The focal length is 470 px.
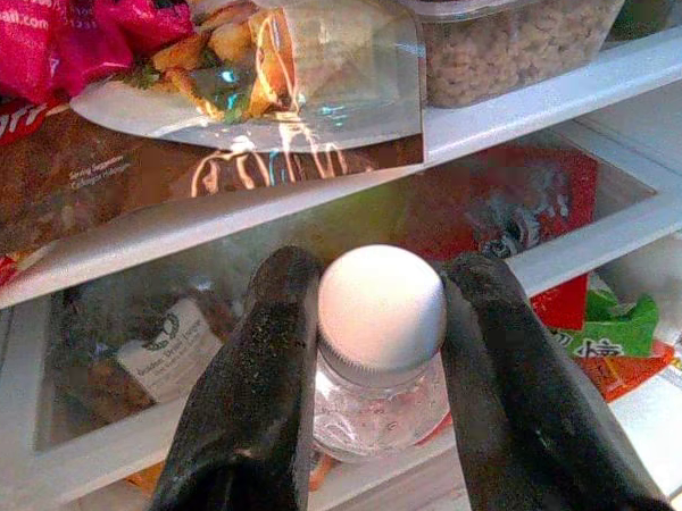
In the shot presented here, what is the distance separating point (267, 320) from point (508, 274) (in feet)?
0.153

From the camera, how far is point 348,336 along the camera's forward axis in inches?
3.43

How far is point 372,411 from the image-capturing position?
10.2 cm

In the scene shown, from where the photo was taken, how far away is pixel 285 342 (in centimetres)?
6.8

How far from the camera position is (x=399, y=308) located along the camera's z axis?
0.294 ft

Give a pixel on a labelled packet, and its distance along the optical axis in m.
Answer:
(166, 349), 0.232 m

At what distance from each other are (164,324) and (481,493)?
0.200m

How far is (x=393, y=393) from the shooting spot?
9.7cm

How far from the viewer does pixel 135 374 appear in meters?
0.227

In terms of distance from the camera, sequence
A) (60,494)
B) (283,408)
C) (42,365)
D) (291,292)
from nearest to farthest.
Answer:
(283,408), (291,292), (60,494), (42,365)

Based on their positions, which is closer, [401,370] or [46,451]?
[401,370]

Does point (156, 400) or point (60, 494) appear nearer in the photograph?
point (60, 494)

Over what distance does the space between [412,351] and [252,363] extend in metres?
0.034

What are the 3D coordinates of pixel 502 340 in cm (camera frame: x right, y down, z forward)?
(2.4, 1.2, 6.7)

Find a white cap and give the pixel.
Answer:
(381, 309)

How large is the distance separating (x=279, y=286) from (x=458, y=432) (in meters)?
0.042

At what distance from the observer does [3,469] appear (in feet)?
0.567

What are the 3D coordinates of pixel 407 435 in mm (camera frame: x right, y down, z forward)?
(15, 41, 105)

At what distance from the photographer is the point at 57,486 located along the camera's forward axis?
17.0 cm
